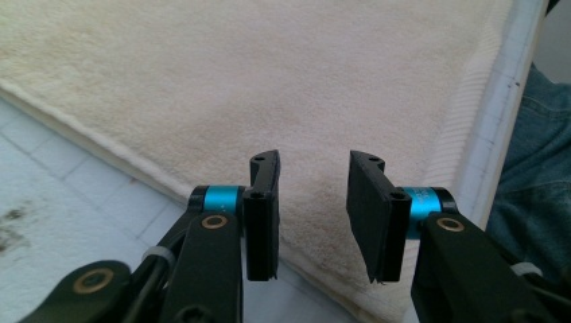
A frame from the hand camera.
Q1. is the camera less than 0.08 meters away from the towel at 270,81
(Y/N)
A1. N.

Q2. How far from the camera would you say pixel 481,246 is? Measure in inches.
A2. Approx. 2.4 inches.

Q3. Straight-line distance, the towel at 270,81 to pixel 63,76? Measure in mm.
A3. Approx. 115 millimeters.

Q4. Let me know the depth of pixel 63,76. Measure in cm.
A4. Approx. 16.1 centimeters.

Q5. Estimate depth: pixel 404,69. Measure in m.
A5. Approx. 0.182 meters.

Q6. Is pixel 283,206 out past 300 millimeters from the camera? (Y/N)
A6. N.

